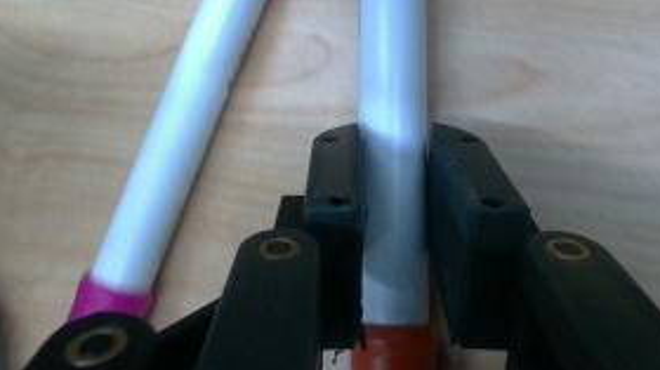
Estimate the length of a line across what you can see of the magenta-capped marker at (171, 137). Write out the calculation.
Physical size: about 1.5 cm
Edges: (148, 129), (205, 151)
Size in pixels = sqrt((205 - 148)^2 + (151 - 129)^2) = 61 px
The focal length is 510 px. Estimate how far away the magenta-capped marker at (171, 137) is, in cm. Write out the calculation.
Depth = focal length * physical size / size in pixels = 510 * 1.5 / 61 = 12.5 cm
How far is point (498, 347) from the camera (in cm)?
7.8
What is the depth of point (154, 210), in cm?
12.0
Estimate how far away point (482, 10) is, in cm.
12.3
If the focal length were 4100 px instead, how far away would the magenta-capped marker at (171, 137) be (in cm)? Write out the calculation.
Depth = focal length * physical size / size in pixels = 4100 * 1.5 / 61 = 100.8 cm
